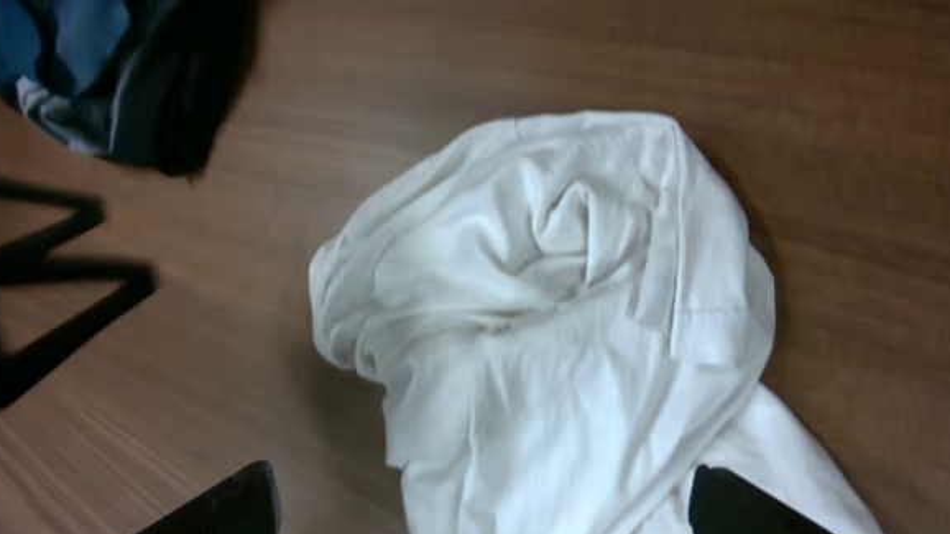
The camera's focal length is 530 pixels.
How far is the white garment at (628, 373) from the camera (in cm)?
27.9
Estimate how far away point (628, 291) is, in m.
0.262
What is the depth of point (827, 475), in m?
0.246
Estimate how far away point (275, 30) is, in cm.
43.7
